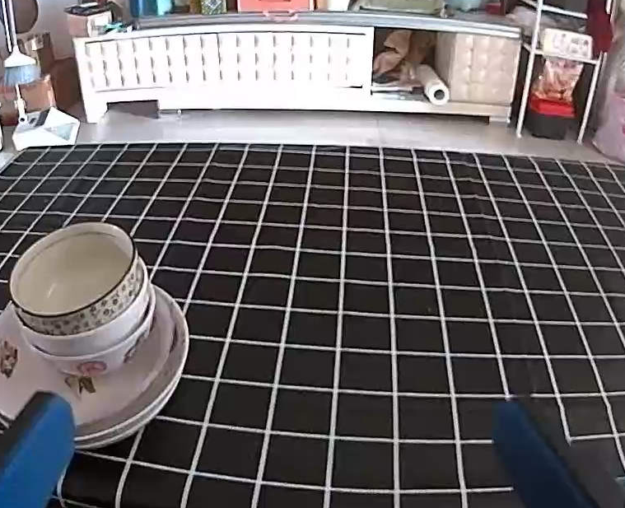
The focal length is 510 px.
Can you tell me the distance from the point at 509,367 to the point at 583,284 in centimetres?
17.8

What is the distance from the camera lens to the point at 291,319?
485 millimetres

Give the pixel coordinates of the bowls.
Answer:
(80, 290)

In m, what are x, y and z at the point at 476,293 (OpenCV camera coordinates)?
(0.176, 0.042, 0.518)

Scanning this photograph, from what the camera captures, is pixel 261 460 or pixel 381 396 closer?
pixel 261 460

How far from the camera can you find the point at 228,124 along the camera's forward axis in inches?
74.25

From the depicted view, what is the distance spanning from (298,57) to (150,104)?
71.1cm

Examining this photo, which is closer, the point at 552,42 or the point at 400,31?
the point at 552,42

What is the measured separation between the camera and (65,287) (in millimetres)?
361

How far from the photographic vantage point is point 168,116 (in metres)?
1.954

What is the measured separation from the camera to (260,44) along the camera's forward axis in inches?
69.20

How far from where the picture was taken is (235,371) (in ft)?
1.413

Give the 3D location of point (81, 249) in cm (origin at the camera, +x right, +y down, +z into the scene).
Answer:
(-18.8, -0.3, 37.8)

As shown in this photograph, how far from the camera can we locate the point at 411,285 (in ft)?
1.727

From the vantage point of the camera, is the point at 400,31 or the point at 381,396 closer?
the point at 381,396

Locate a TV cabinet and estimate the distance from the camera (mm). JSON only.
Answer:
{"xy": [282, 72], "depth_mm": 1830}

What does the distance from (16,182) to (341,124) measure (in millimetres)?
1396

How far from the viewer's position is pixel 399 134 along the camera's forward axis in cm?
185.1

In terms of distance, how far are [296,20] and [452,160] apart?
1198mm
